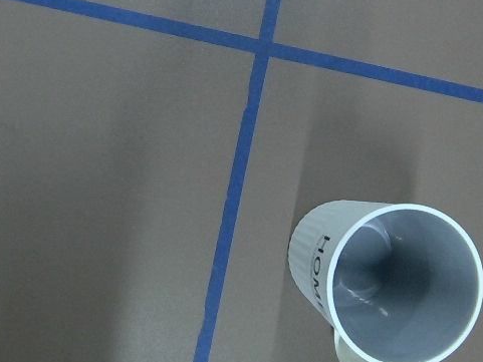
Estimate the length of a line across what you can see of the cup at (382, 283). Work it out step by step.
Physical size ~ 8.0 cm
Endpoints: (331, 327), (455, 222)
Size in the image = sqrt((455 - 331)**2 + (327 - 222)**2) = 162 px
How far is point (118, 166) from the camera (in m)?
0.311
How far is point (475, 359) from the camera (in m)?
0.329
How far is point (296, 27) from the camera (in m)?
0.320
